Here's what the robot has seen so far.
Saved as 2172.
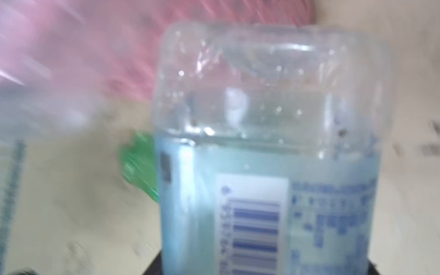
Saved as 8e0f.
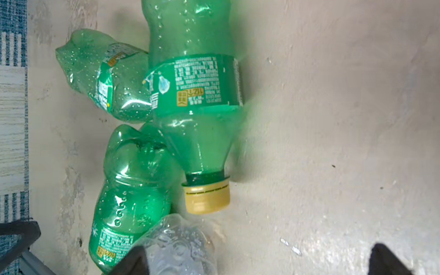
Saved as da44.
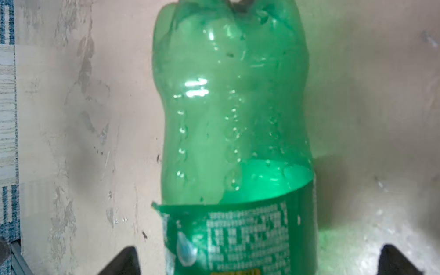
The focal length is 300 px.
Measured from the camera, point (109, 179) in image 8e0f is 25.2 cm away.
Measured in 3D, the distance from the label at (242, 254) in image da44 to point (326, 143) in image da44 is 5.9 cm.
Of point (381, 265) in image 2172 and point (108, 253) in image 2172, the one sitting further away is point (108, 253) in image 2172.
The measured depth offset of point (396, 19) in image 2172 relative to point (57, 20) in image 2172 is 14.3 cm.
